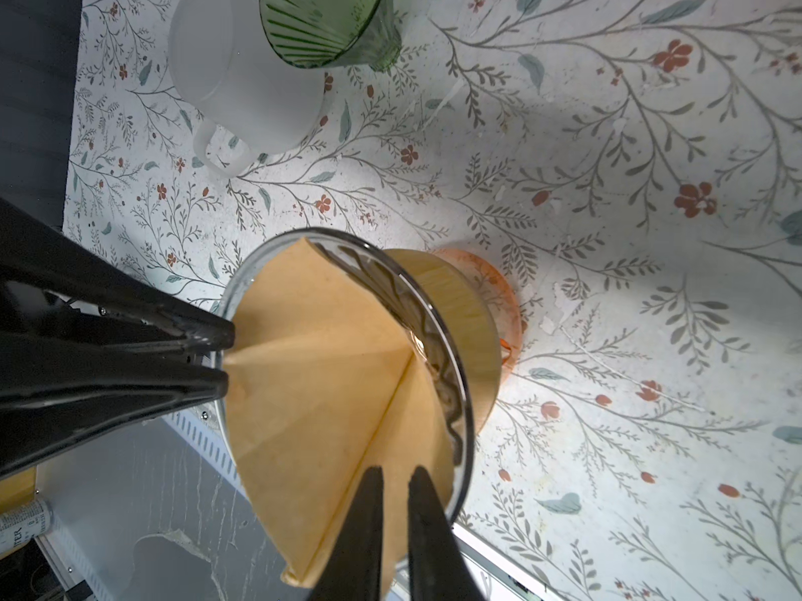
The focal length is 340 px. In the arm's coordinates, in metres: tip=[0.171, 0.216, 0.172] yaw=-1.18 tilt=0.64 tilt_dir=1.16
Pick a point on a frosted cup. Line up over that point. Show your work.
Frosted cup: at (244, 78)
Where the gripper would land: (498, 363)
Error right in the image ~ -0.157 m
Error up in the image ~ 0.187 m
Image right, in the arm's axes = (cos(yaw), sin(yaw)) = (cos(-1.18), sin(-1.18)) = (0.381, -0.925)
Image up, in the arm's axes = (-sin(yaw), cos(yaw)) = (0.925, 0.381)
Move = error right * image right + error up * image up = -0.157 * (0.381, -0.925) + 0.187 * (0.925, 0.381) = (0.113, 0.216) m
New position = tip + move = (0.171, 0.216) + (0.113, 0.216) = (0.284, 0.432) m
Distance to move = sqrt(0.113**2 + 0.216**2) = 0.244 m
Lined up before moving (within 0.02 m)? 0.244 >= 0.02, so no
